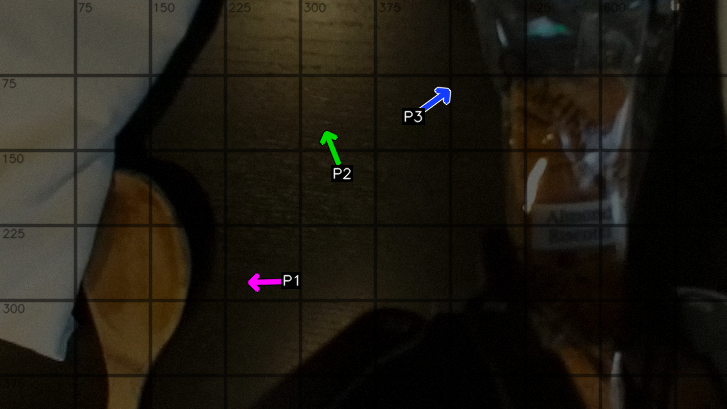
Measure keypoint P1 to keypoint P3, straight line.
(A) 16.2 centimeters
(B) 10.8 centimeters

(B) 10.8 centimeters

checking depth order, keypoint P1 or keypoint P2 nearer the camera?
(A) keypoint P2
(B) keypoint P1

(A) keypoint P2

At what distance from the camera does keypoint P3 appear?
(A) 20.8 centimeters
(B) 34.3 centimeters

(A) 20.8 centimeters

